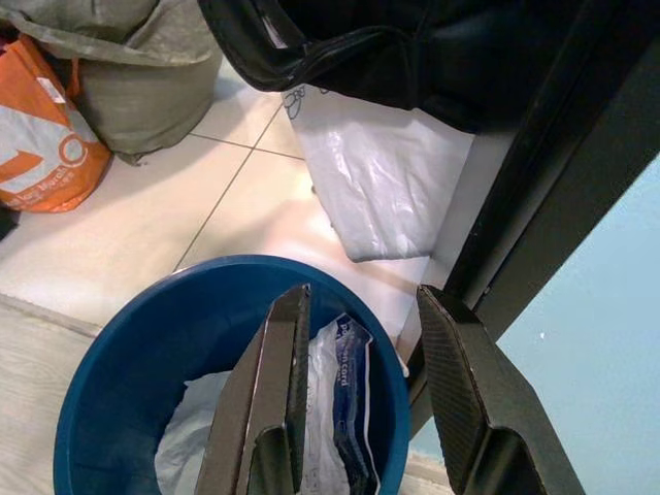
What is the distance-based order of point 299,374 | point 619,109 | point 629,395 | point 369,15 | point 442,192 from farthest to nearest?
point 442,192
point 369,15
point 629,395
point 619,109
point 299,374

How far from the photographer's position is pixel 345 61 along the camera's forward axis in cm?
38.2

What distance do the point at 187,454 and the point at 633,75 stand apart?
0.55 metres

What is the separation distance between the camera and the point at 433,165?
0.46m

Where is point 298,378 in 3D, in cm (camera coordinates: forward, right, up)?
(7.8, -0.6, -2.5)

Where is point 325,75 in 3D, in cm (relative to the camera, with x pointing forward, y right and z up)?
(40.4, -0.6, 15.9)

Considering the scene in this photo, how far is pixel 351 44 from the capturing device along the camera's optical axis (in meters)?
0.35

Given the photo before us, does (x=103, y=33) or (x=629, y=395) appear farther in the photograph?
(x=103, y=33)

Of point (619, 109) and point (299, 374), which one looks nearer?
point (299, 374)

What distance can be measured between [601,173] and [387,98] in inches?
11.41

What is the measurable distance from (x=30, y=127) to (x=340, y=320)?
668 mm

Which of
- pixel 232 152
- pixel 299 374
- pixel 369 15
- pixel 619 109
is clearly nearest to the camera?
pixel 299 374

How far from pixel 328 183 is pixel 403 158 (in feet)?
0.39

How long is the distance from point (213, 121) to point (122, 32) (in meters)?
0.31

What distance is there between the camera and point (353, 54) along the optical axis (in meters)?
0.35

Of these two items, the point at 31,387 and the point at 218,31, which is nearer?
the point at 218,31

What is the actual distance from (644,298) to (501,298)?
6.1 cm

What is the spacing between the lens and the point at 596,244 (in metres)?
0.17

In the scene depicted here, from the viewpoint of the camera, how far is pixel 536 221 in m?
0.17

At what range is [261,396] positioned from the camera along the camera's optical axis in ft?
0.24

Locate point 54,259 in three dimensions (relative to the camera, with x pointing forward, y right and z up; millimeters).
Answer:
(814, -536, -34)

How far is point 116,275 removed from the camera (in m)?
0.80

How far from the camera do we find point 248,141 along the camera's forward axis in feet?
3.30
